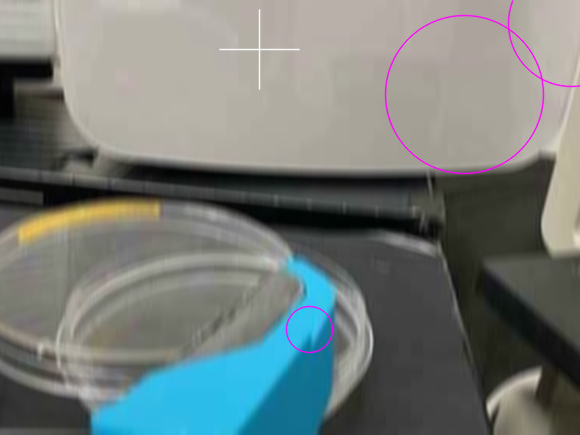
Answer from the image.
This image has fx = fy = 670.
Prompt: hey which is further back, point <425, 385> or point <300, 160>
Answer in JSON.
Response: {"value": "point <300, 160>"}

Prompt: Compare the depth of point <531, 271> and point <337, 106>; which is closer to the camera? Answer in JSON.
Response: {"value": "point <531, 271>"}

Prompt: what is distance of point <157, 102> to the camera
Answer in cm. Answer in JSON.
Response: {"value_cm": 35.0}

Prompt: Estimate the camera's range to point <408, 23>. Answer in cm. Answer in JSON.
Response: {"value_cm": 34.2}

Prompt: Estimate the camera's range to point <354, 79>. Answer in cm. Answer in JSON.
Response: {"value_cm": 35.4}

